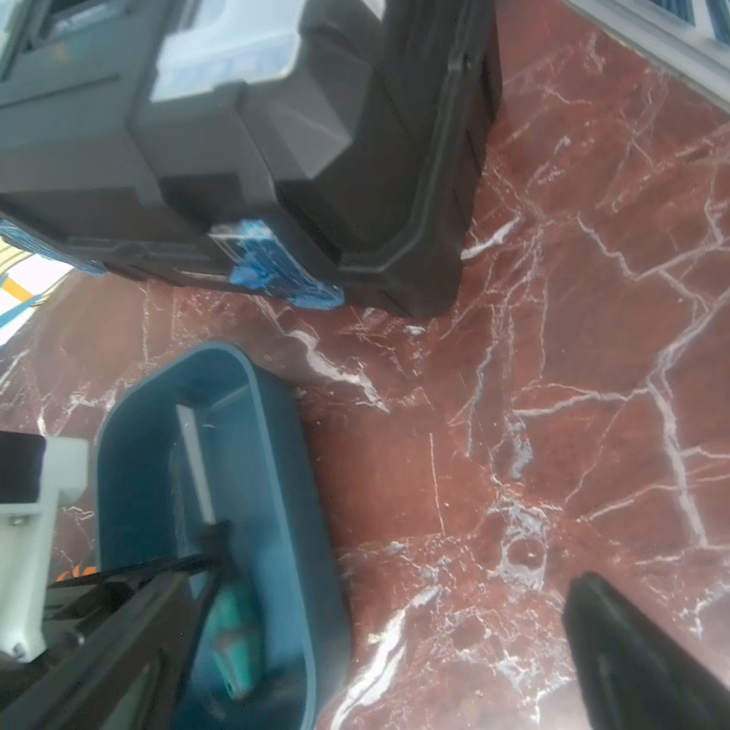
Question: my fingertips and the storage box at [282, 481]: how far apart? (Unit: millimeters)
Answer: 167

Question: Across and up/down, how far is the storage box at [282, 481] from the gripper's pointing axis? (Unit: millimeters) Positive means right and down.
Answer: -59, 86

